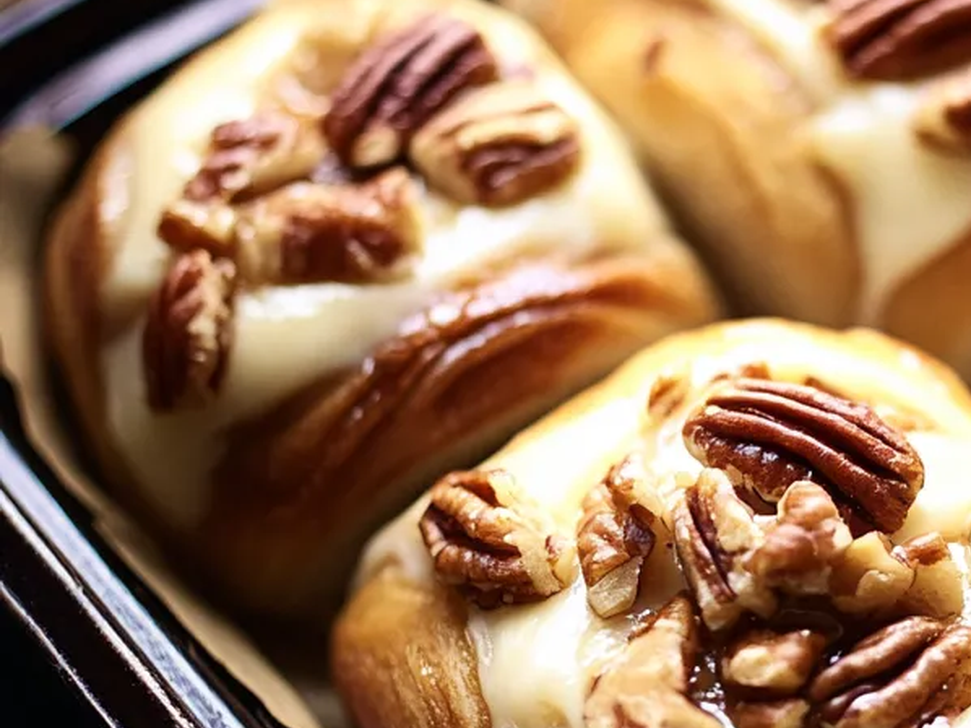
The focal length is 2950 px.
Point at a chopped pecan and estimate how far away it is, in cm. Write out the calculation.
Pixel: (807, 447)
Endpoints: (694, 410), (921, 485)
Size in pixels = sqrt((921 - 694)^2 + (485 - 410)^2) = 239 px
Real size ≈ 2.5 cm
Depth = focal length * real size / size in pixels = 2950 * 2.5 / 239 = 30.9 cm
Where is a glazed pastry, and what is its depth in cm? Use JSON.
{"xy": [793, 727], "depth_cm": 28.8}
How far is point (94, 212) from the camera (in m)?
0.337
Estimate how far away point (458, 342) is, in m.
0.328
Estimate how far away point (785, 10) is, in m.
0.345
